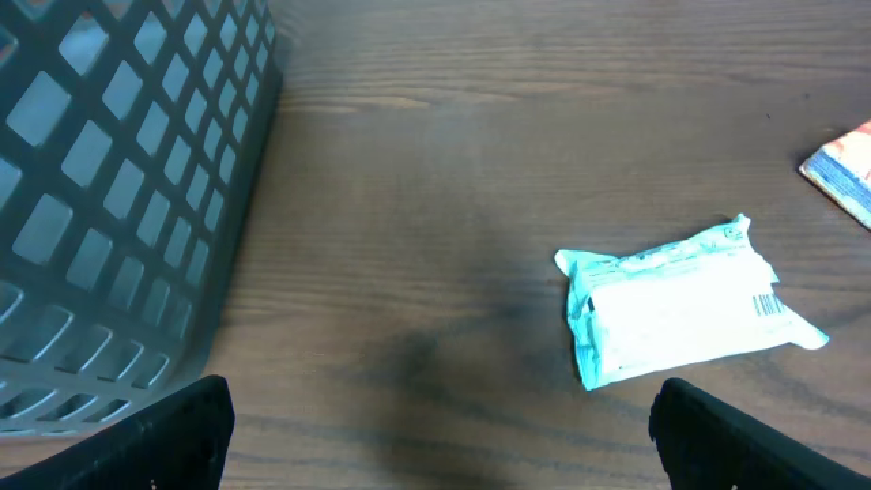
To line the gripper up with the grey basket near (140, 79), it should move 5.3 in to the left and 2.1 in up.
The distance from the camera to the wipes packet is 9.4 in.
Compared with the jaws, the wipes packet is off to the right.
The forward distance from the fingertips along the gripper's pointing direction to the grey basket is 5.5 in.
